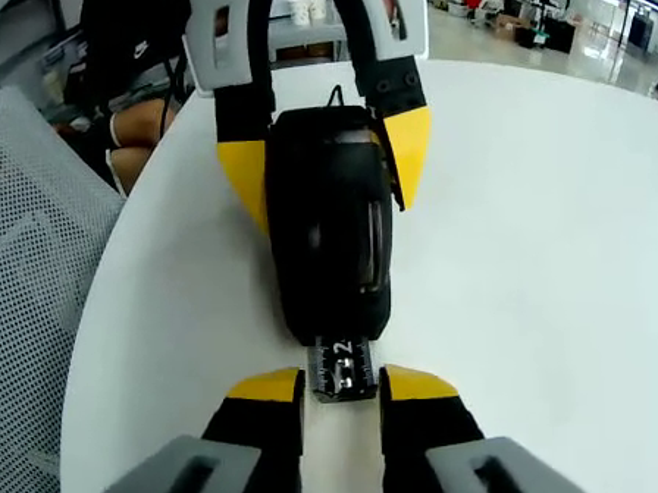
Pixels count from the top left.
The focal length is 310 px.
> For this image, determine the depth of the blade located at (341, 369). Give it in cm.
It's about 12.0 centimeters away.
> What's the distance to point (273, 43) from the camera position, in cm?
I'd say 72.4 centimeters.
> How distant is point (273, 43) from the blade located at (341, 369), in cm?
Close to 87.6 centimeters.
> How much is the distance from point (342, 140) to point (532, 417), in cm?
I'd say 14.9 centimeters.
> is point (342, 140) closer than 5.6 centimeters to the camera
Nope
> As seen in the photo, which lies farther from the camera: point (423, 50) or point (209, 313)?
That would be point (209, 313).
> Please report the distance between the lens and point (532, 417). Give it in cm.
About 10.7 centimeters from the camera.
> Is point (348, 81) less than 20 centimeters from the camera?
Nope
